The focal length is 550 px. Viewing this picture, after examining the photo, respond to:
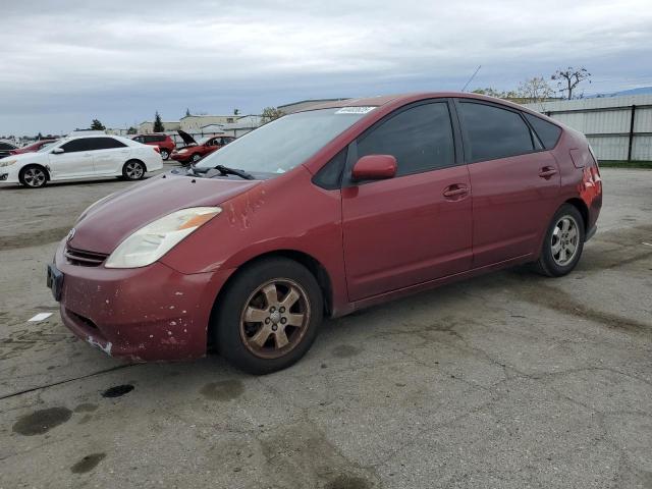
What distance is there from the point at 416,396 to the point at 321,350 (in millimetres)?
833

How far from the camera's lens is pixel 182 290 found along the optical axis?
111 inches

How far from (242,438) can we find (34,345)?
2.04 metres

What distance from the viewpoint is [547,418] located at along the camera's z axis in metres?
2.65

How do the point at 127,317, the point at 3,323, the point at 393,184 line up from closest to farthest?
the point at 127,317 → the point at 393,184 → the point at 3,323

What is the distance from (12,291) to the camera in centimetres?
511

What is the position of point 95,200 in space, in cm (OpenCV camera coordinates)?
(-525, -101, 1246)

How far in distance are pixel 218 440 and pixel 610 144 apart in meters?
21.4

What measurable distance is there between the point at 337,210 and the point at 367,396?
1.10 m

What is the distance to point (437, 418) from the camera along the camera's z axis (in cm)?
269

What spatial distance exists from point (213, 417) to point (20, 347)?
181 centimetres

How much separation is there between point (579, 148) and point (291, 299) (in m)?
3.21

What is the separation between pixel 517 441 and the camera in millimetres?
2475

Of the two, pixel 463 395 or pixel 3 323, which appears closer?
pixel 463 395

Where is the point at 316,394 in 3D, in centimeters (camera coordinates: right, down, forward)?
(-5, 82, 297)

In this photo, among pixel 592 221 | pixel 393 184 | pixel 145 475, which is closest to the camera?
pixel 145 475

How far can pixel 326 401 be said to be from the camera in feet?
9.47

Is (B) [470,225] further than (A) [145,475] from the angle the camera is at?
Yes

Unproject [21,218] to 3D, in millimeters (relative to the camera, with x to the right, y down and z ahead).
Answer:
(-5545, -474, 9984)

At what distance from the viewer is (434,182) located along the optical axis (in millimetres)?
3762

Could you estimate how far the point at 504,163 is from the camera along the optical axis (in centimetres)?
421

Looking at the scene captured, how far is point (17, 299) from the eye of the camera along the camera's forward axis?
16.0ft

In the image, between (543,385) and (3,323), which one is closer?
(543,385)
